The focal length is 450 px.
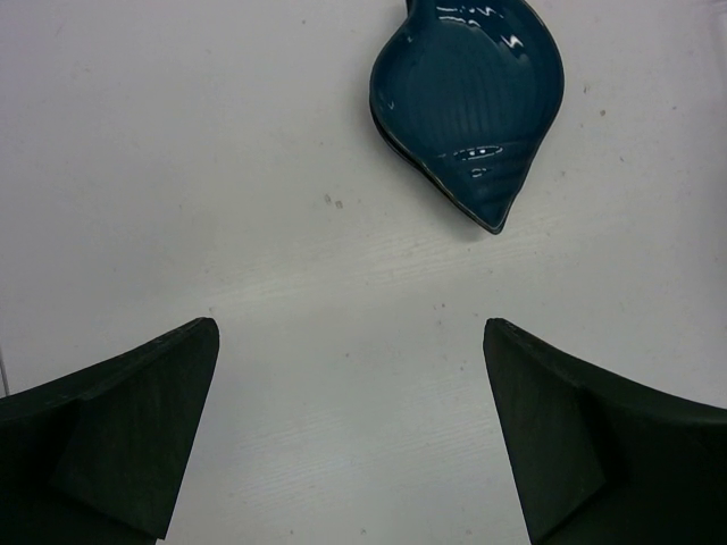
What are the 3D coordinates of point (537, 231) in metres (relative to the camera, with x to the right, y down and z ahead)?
(0.155, -0.043, 0.399)

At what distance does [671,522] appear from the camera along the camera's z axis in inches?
2.48

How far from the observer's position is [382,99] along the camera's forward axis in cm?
35.2

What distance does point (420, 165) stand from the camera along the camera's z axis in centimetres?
35.6

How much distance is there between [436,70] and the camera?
0.362 meters

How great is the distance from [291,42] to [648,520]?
42.0 cm

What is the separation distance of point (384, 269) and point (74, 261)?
264 millimetres

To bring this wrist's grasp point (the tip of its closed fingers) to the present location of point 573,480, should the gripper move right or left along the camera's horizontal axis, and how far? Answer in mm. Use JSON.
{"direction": "right", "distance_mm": 47}

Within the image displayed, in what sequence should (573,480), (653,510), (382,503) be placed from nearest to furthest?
1. (653,510)
2. (573,480)
3. (382,503)

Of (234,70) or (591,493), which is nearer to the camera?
(591,493)

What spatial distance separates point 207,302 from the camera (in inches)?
14.89

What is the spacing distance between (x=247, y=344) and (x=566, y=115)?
354mm

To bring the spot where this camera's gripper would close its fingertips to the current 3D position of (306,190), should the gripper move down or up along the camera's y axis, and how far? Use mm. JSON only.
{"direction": "up", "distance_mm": 93}

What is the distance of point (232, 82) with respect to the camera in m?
0.386

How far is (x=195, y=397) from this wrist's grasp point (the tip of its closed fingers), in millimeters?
52

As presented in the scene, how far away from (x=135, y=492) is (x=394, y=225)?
0.317m

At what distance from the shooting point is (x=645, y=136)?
1.344ft

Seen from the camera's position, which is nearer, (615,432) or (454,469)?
(615,432)

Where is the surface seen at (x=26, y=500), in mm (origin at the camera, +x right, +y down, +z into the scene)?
(-53, 34, 68)

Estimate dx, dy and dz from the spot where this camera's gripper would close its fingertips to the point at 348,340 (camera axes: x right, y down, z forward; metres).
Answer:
(-0.010, 0.037, 0.235)

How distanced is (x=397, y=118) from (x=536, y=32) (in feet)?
0.460

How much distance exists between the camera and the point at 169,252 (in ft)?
1.239

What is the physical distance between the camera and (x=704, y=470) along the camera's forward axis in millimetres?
54

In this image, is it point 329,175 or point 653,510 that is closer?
point 653,510

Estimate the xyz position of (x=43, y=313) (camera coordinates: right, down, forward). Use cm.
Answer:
(-27.2, 3.0, 37.0)

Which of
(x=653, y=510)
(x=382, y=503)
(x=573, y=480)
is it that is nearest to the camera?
(x=653, y=510)

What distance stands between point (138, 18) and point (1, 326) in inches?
11.32
